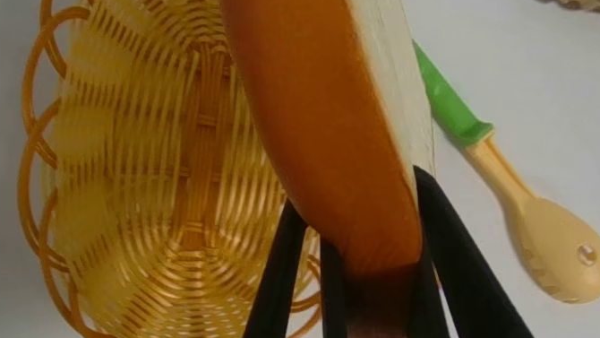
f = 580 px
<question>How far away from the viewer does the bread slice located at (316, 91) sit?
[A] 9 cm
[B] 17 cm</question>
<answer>[A]</answer>
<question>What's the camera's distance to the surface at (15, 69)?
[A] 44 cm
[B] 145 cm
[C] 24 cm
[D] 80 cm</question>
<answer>[C]</answer>
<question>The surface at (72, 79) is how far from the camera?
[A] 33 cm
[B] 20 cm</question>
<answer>[B]</answer>
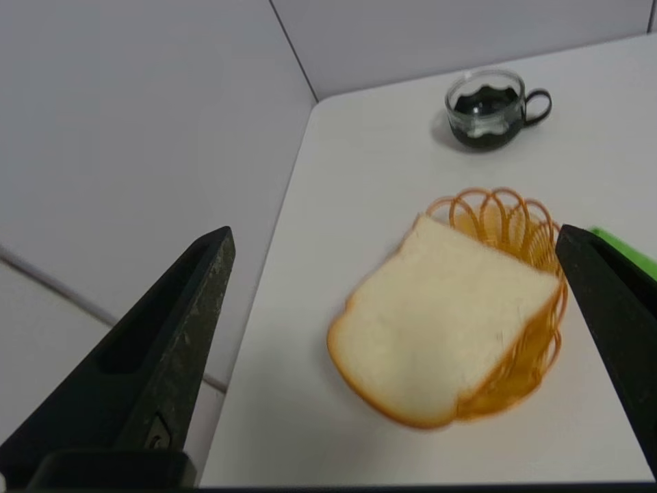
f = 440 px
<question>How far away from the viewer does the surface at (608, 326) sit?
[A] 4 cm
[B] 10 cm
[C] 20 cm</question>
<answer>[B]</answer>
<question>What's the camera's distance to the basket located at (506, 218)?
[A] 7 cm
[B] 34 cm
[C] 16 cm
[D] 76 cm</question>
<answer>[B]</answer>
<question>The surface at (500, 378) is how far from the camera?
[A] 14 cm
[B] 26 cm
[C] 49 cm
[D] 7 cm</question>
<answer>[B]</answer>
